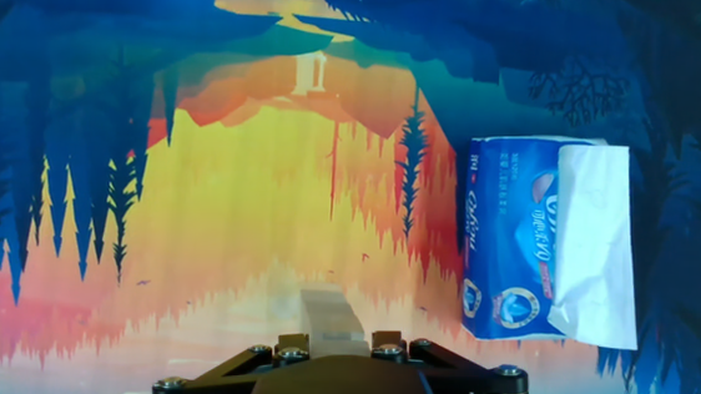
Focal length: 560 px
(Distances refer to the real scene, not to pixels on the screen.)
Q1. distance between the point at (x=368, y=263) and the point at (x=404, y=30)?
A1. Approx. 17.3 cm.

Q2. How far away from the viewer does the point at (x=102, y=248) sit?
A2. Approx. 39.6 cm.

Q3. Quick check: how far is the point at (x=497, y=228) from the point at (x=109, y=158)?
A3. Approx. 27.1 cm.

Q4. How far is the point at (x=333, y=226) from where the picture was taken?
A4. Approx. 41.6 cm.

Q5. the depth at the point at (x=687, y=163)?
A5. Approx. 44.6 cm.

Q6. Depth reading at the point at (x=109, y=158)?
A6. Approx. 39.0 cm.

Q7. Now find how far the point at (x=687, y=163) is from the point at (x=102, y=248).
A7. Approx. 44.6 cm.

